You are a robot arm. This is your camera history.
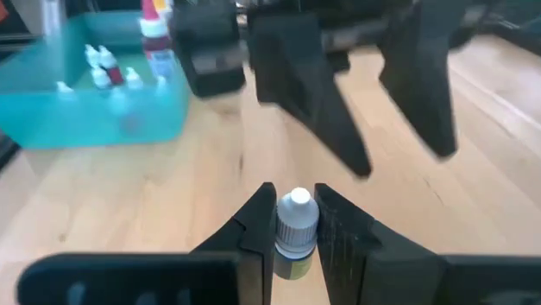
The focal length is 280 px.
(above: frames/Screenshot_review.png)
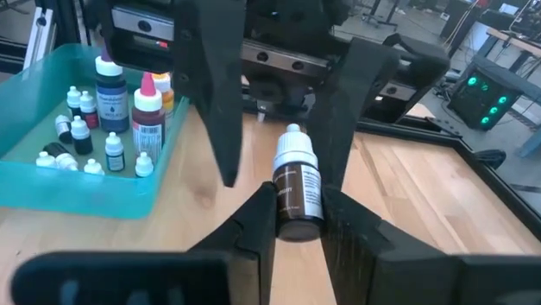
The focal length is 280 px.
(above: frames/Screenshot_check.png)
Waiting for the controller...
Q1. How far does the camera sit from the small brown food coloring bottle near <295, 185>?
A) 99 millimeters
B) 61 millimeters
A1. A) 99 millimeters

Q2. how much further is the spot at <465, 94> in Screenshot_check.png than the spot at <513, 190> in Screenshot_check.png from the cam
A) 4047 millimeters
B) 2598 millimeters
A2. B) 2598 millimeters

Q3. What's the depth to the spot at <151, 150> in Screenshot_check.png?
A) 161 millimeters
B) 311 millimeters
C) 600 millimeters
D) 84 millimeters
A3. B) 311 millimeters

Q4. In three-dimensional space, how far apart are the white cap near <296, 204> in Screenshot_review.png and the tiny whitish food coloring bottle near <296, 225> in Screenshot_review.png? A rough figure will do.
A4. 7 millimeters.

